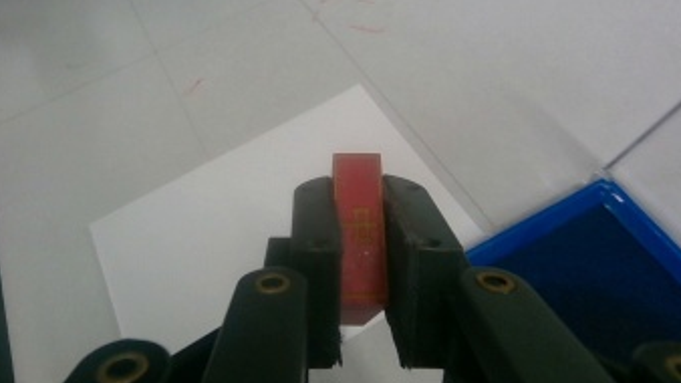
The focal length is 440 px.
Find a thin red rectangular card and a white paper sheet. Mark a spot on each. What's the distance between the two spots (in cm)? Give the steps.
Thin red rectangular card: at (357, 224), depth ≈ 9.4 cm
White paper sheet: at (194, 240), depth ≈ 19.4 cm
Offset in the image plane ≈ 6.5 cm
Depth offset = 19.4 - 9.4 = 10.0 cm
Total distance = sqrt(offset in the image plane^2 + depth offset^2) = sqrt(6.5^2 + 10.0^2) = 11.9 cm
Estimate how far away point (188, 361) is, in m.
0.064
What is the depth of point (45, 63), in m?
0.264
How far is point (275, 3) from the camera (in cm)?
26.6
